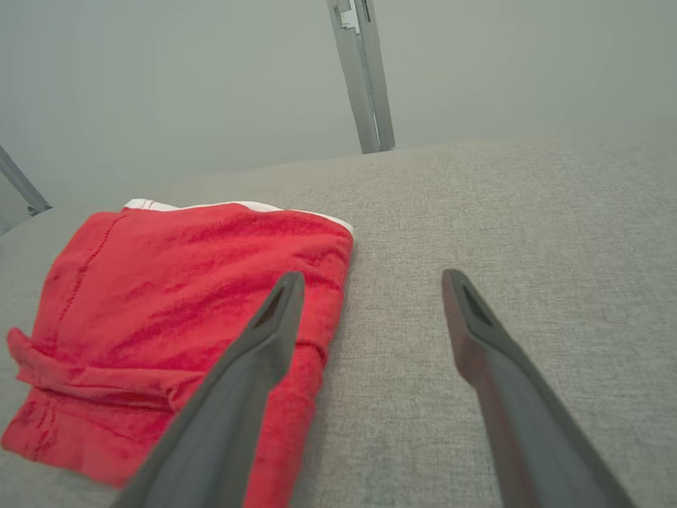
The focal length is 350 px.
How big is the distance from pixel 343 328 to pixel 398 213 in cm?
11.6

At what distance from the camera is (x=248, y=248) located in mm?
210

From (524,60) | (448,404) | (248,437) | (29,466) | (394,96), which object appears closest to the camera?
(248,437)

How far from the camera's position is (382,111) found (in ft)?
2.24

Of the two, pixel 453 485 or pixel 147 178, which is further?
pixel 147 178

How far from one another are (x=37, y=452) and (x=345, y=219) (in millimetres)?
227

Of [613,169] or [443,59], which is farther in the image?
[443,59]

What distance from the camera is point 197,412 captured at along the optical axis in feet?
0.22

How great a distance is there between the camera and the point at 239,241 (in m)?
0.21

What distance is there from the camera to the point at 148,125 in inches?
31.88

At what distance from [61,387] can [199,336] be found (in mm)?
63

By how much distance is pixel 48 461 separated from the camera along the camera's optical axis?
0.16 metres

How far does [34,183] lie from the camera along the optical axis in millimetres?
1023

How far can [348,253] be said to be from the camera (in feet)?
0.77

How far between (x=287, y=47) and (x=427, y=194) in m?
0.51

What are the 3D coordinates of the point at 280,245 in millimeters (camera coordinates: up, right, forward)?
(5, -35, 215)

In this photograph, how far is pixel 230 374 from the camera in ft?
0.24

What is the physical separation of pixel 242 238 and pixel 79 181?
101.4 centimetres

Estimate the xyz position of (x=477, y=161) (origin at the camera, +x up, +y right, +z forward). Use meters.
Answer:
(0.089, 0.134, 0.325)

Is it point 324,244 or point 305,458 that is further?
point 324,244

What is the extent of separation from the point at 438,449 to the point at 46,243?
0.50 meters

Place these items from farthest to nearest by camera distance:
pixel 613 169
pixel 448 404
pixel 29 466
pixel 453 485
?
1. pixel 613 169
2. pixel 29 466
3. pixel 448 404
4. pixel 453 485

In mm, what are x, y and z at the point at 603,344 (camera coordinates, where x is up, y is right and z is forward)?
(-44, 127, 157)
